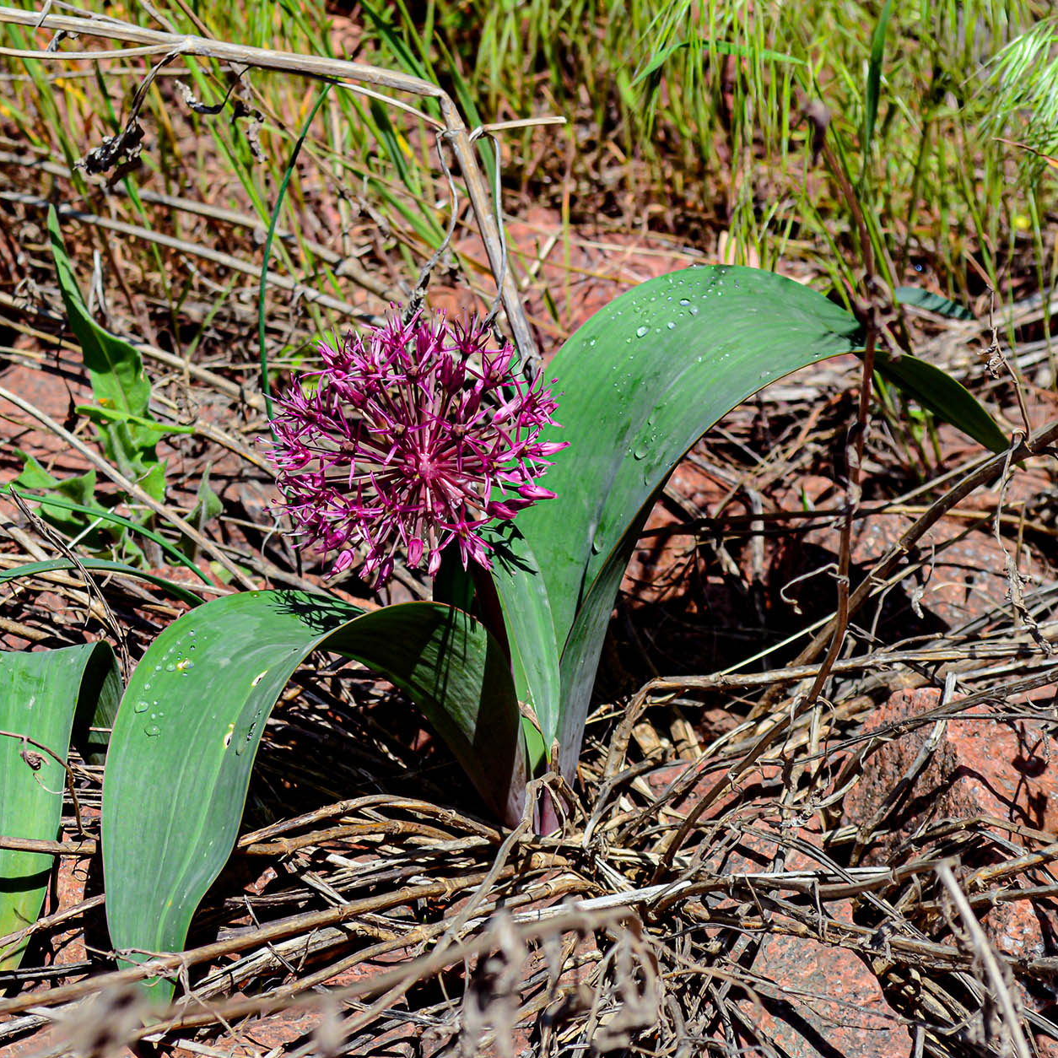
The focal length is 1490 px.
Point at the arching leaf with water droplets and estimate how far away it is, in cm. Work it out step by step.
Pixel: (656, 423)
Endpoints: (511, 625), (798, 284)
Size in the image = √((798 − 511)² + (625 − 284)²) = 446 px
Real size ≈ 11.1 cm
Depth = focal length × real size ÷ size in the image = 1490 × 11.1 ÷ 446 = 37.1 cm
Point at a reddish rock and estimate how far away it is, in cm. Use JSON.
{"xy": [827, 1020], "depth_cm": 34.3}
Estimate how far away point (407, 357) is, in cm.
33.4
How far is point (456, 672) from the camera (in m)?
0.352
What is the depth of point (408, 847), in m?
0.392
